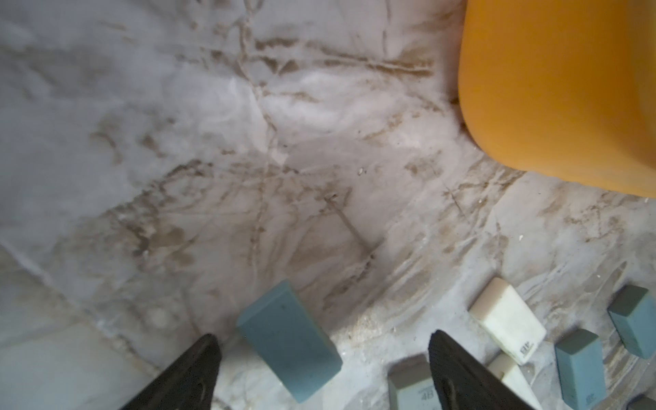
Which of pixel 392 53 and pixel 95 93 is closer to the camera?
pixel 95 93

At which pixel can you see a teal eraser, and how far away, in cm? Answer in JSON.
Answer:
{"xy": [288, 338], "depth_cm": 9.3}

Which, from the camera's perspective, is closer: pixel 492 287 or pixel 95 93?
pixel 95 93

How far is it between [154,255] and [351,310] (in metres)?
0.084

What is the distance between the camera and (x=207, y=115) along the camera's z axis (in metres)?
0.085

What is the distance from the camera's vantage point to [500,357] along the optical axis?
0.133 metres

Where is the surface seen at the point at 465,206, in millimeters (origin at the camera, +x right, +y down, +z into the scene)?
(71, -3, 117)

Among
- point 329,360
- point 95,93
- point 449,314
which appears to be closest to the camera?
point 95,93

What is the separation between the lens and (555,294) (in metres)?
0.141

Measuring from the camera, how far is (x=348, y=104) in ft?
0.317

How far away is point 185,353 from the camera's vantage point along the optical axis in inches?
3.20

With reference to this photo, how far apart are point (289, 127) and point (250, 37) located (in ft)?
0.106

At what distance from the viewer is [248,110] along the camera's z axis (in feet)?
0.289

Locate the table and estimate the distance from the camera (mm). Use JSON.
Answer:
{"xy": [177, 141], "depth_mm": 84}

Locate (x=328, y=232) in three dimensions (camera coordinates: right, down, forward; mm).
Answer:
(2, 8, 102)

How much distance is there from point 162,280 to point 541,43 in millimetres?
145

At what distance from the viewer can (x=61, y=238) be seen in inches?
3.12

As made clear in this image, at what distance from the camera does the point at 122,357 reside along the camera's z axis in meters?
0.089

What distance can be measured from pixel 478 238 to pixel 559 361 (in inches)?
4.11

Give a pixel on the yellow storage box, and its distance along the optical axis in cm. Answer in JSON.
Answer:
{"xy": [568, 89], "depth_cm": 6.6}
